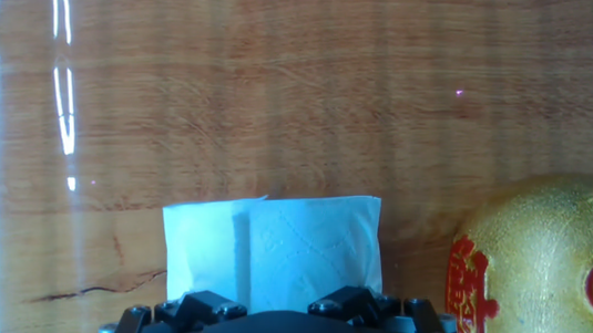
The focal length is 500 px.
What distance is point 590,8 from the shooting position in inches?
14.52

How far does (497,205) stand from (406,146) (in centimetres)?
8.8

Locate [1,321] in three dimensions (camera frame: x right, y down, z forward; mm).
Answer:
(-201, 106, 342)

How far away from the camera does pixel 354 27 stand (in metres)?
0.362

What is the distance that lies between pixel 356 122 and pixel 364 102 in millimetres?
16

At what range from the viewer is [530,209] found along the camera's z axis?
0.872ft

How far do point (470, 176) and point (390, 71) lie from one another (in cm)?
9.4

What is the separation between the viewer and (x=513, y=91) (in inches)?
14.29

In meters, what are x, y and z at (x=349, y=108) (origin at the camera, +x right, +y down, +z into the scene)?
(0.038, -0.041, 0.359)

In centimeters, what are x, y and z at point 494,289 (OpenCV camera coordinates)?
(10.1, 6.3, 26.1)

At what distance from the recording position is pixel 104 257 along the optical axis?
1.137 ft

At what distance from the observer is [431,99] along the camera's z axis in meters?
0.360

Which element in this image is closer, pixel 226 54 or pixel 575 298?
pixel 575 298

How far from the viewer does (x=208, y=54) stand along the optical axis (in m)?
0.357

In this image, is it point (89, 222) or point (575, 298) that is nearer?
point (575, 298)

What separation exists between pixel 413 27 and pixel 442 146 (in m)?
0.089

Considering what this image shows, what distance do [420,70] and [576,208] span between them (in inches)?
5.83

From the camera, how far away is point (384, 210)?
0.357 meters

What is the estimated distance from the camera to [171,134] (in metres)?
0.353

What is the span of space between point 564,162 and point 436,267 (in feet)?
0.389
